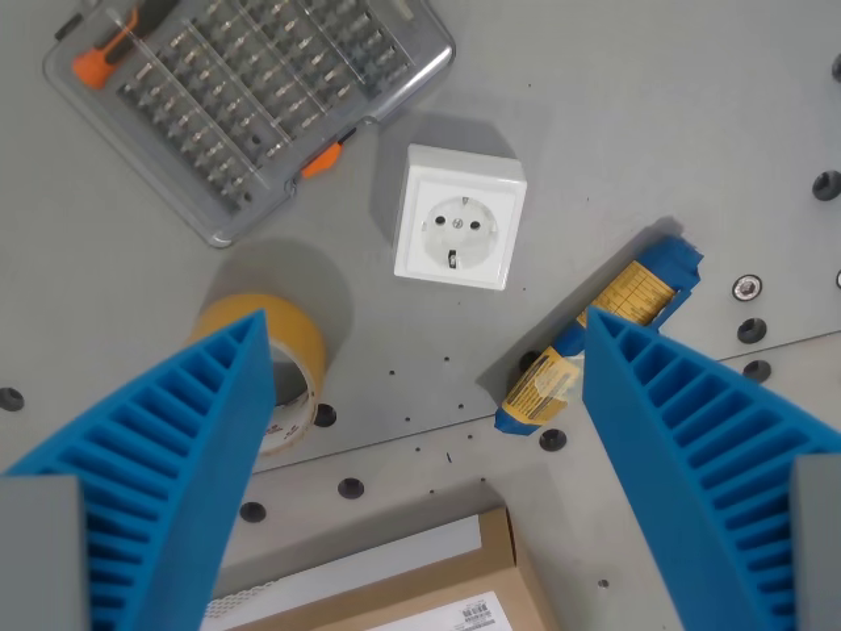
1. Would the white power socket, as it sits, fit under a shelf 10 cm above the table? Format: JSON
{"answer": true}
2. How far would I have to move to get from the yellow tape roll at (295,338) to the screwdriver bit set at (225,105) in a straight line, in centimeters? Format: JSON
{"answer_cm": 13.1}
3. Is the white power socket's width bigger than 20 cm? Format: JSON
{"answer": false}
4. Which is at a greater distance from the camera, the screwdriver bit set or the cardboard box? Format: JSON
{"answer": "cardboard box"}
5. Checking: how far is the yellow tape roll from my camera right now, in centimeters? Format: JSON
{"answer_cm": 45.4}
